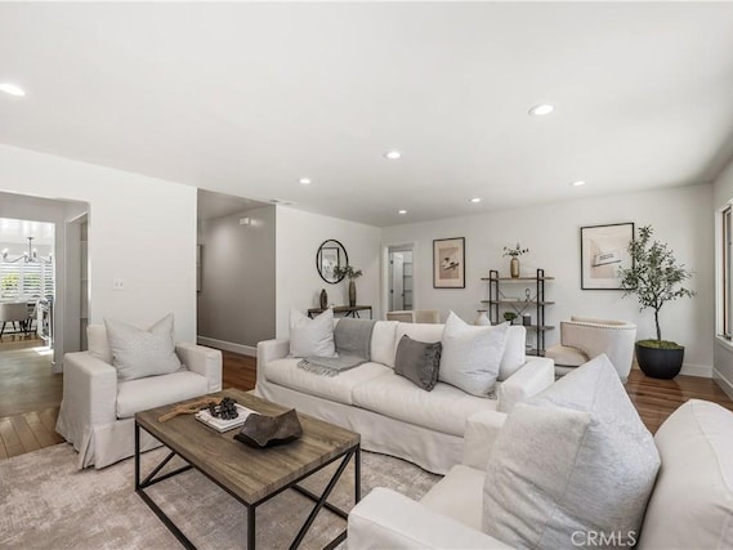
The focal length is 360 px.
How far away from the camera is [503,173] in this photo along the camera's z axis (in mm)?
3663

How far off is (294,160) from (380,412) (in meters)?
2.29

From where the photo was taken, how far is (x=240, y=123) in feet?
8.24

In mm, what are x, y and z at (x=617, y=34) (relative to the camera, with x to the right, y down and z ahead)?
(1132, -1085, 1597)

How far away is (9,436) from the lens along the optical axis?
9.05 ft

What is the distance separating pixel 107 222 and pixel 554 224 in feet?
18.2

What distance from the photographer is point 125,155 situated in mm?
3130

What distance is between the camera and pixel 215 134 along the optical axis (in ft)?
8.89

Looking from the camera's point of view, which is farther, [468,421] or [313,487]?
[313,487]

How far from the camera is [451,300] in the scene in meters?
6.27

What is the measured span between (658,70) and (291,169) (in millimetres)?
2831

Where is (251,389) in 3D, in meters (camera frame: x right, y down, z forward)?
(-1.24, 1.25, 3.92)

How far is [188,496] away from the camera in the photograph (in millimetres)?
1987

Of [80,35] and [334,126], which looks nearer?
[80,35]

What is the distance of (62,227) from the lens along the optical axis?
15.5 feet

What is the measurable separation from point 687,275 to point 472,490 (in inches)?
187

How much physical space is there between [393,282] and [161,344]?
602cm

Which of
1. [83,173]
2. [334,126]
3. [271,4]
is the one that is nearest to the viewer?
[271,4]

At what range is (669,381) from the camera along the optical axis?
13.2 ft

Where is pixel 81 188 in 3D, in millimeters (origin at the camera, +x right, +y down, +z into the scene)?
(-2627, -799, 3346)

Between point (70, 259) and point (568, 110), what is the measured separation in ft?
18.7

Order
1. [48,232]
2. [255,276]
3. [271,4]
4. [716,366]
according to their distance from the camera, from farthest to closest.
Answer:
[48,232], [255,276], [716,366], [271,4]

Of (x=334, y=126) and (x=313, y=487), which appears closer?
(x=313, y=487)
